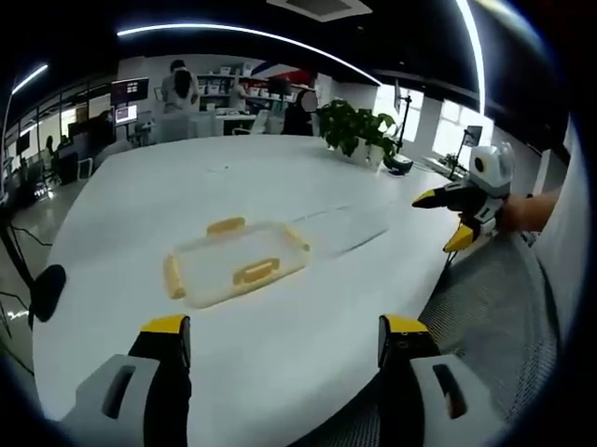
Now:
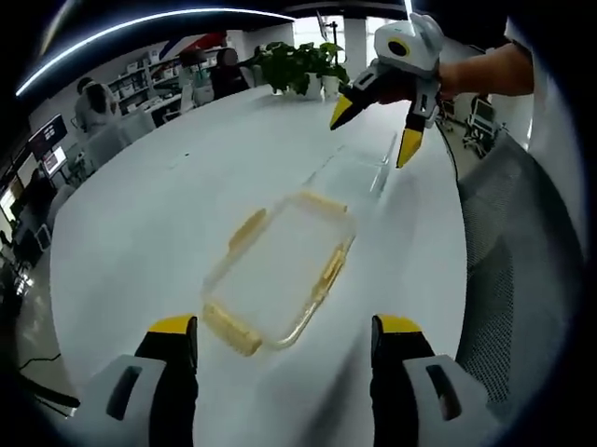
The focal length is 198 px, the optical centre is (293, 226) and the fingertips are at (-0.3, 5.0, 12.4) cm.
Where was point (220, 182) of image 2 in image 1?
[236, 195]
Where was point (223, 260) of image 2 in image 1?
[198, 239]
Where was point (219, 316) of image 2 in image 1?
[172, 266]
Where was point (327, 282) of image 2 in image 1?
[251, 280]
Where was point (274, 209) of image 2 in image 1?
[254, 225]
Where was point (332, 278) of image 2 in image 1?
[258, 282]
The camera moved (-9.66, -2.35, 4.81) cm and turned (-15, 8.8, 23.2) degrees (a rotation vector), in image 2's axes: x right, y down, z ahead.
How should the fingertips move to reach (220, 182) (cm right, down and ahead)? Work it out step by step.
Match in image 1: (236, 195)
Lens distortion: small
With the camera's turn undone = (236, 195) rotated by (15, -8.8, -23.2) degrees = (177, 172)
Disparity in x = 177 - 220 = -43 px
Pixels from centre = 177 - 293 = -116 px
Depth = (focal length * move right - pixels from centre * move ahead) / disparity = (198 * (-9.66) - (-116) * 4.81) / (-43) = (-1912.68 - (-557.96)) / (-43) = -1354.72 / (-43) = 31.5 cm
Right of the camera ~ -12.4 cm
Down from the camera ~ -7.5 cm
From the fingertips = (right, down, depth) - fingertips = (-12.4, -7.5, 31.5) - (-0.3, 5.0, 12.4) = (-12.1, -12.5, 19.1) cm
Between the fingers? no
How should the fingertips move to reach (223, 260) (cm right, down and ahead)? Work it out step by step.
Match in image 1: (198, 239)
Lens distortion: small
With the camera's turn undone = (198, 239) rotated by (15, -8.8, -23.2) degrees = (163, 233)
Disparity in x = 163 - 223 = -60 px
Pixels from centre = 163 - 293 = -130 px
Depth = (focal length * move right - pixels from centre * move ahead) / disparity = (198 * (-9.66) - (-130) * 4.81) / (-60) = (-1912.68 - (-625.3)) / (-60) = -1287.38 / (-60) = 21.5 cm
Right of the camera ~ -8.1 cm
Down from the camera ~ 3.8 cm
From the fingertips = (right, down, depth) - fingertips = (-8.1, 3.8, 21.5) - (-0.3, 5.0, 12.4) = (-7.8, -1.2, 9.1) cm
Between the fingers? no
